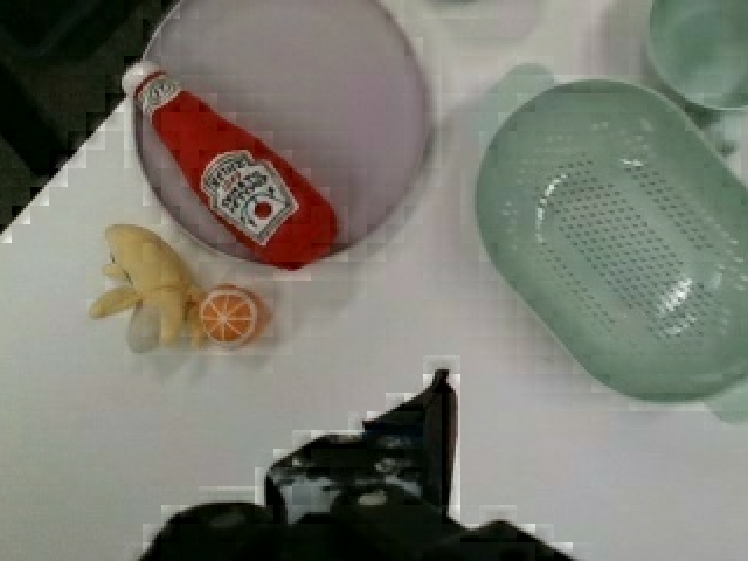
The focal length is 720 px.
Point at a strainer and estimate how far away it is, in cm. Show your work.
Pixel: (636, 239)
Edges: (545, 321), (723, 162)
Size in pixels = sqrt((723 - 545)^2 + (321 - 162)^2) = 239 px
Actual size: about 17.1 cm
Distance = focal length * actual size / size in pixels = 720 * 17.1 / 239 = 51.5 cm
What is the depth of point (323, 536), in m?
0.102
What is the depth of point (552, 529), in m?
0.573
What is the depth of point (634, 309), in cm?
53.5
